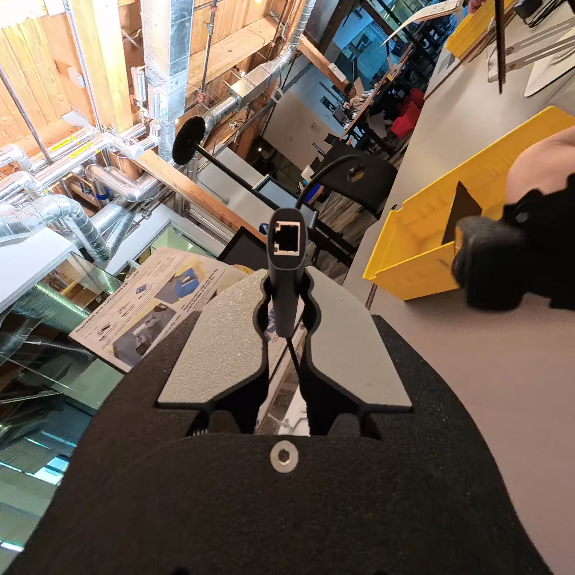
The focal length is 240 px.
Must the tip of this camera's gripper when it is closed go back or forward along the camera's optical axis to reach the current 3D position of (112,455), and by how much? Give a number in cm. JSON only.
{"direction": "back", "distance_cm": 9.2}

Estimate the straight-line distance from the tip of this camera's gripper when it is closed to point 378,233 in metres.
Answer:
0.764

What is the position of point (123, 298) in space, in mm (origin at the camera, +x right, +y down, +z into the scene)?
(-372, 24, 546)

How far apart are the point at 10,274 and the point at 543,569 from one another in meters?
3.152

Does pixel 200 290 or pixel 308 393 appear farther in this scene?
pixel 200 290

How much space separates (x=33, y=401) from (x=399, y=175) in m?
7.252

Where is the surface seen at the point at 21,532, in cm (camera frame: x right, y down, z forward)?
(-385.0, 353.4, 348.7)

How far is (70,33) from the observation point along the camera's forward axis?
196.7 cm

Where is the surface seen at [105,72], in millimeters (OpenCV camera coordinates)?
(-1583, -1875, 2102)

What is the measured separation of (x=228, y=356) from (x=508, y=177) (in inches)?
11.95

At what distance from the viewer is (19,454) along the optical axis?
4599mm

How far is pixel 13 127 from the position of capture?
2.274 metres

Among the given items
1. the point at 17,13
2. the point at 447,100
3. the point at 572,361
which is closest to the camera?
the point at 572,361

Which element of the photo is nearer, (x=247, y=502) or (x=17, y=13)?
(x=247, y=502)

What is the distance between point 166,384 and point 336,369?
0.048m

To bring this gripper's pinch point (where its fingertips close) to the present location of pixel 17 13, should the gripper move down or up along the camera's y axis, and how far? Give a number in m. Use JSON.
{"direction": "up", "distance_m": 1.814}

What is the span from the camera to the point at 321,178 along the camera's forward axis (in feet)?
4.479

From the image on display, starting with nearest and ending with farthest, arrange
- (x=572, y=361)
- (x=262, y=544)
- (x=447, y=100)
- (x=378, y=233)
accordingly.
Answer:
(x=262, y=544), (x=572, y=361), (x=378, y=233), (x=447, y=100)

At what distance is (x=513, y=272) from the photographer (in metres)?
0.118

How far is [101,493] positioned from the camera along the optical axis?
0.045 metres

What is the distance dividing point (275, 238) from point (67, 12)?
312.3cm

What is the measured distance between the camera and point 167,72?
2317 millimetres

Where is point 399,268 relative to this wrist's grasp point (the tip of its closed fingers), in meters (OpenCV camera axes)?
(0.193, -0.024, 0.272)

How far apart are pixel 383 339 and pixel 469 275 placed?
0.081 metres

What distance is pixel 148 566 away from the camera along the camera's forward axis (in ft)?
0.120

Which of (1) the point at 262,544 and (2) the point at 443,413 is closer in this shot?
(1) the point at 262,544

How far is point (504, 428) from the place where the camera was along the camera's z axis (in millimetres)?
250
